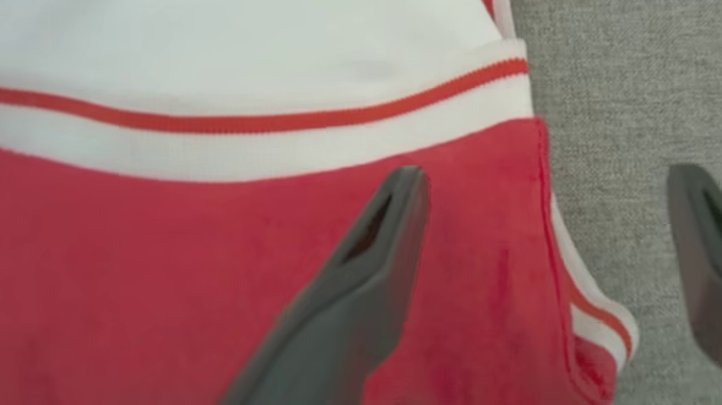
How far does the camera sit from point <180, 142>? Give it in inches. 5.6 in
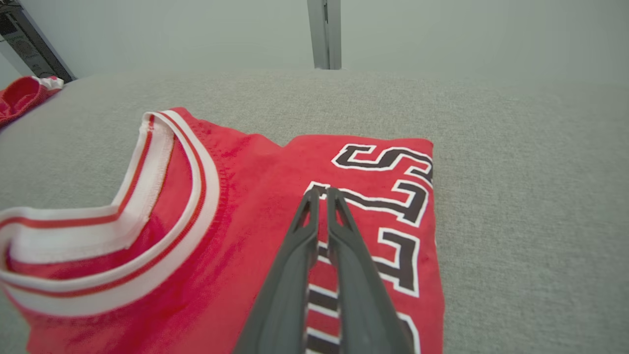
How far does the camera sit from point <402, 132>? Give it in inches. 8.7 in
